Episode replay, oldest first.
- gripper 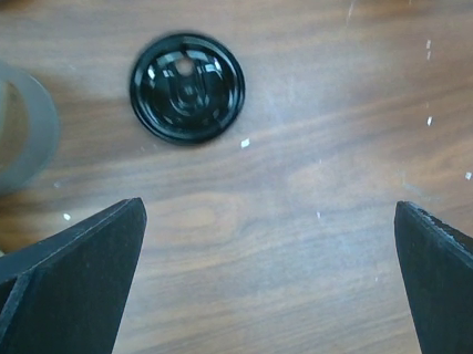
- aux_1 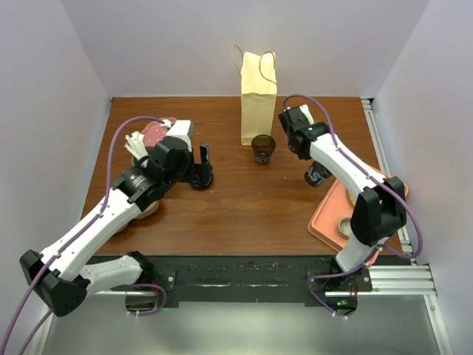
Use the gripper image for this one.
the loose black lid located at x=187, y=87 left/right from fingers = Left by 3.0 in
